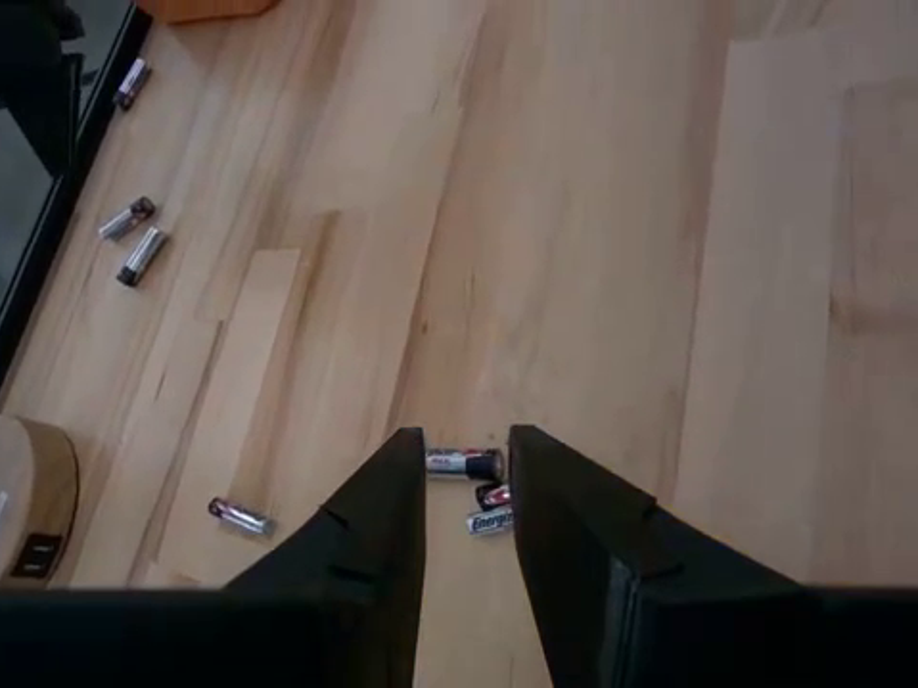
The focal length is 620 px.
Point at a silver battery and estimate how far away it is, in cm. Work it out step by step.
Pixel: (152, 244)
Edge pixels: (124, 282), (158, 231)
Apparent span = √((158 − 124)² + (282 − 231)²) = 61 px
Actual span ≈ 4.6 cm
Distance from the camera = focal length × actual span ÷ apparent span = 620 × 4.6 ÷ 61 = 46.8 cm
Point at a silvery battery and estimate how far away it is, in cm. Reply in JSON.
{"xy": [493, 522], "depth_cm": 26.6}
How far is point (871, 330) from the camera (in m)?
0.226
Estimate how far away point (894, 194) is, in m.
0.237
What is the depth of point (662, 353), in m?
0.261
